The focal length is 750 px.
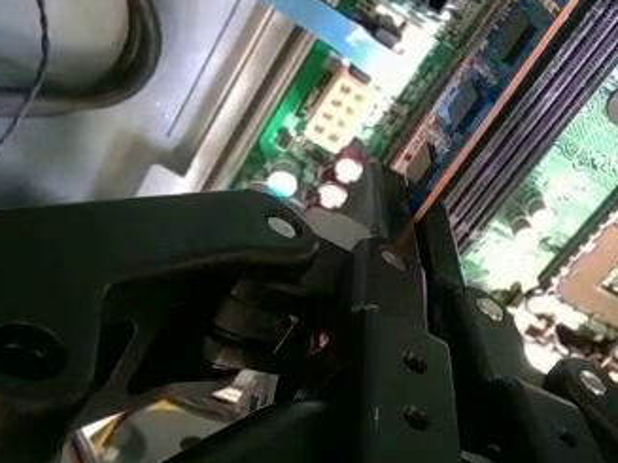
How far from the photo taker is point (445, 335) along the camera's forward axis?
118 mm

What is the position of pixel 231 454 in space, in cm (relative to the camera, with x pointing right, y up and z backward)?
(-0.8, -2.2, -7.5)

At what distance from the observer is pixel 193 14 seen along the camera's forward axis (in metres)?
0.206

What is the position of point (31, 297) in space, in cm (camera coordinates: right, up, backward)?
(-2.7, -0.7, -7.6)

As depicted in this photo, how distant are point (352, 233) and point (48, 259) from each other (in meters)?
0.061

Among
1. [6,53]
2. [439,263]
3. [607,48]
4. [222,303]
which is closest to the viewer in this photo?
[222,303]

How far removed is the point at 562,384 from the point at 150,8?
13.9 centimetres

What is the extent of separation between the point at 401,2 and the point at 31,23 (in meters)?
0.102

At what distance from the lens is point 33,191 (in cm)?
23.5

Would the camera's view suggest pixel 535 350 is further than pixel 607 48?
Yes

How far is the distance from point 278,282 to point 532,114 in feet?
0.364

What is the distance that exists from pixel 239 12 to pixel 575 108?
0.307 feet

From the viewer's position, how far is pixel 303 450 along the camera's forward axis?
8.0 cm

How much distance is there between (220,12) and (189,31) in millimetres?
10

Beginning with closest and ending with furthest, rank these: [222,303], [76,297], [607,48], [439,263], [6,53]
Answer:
[76,297], [222,303], [439,263], [607,48], [6,53]

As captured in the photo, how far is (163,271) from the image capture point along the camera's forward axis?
0.089 metres

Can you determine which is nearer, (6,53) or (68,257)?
(68,257)

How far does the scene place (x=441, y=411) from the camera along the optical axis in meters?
0.084

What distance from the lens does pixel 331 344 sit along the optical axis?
0.106 meters

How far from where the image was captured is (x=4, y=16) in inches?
8.21

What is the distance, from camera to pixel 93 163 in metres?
0.229

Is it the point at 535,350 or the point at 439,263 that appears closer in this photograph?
the point at 439,263

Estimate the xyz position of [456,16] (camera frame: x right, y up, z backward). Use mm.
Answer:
(37, 54, -186)
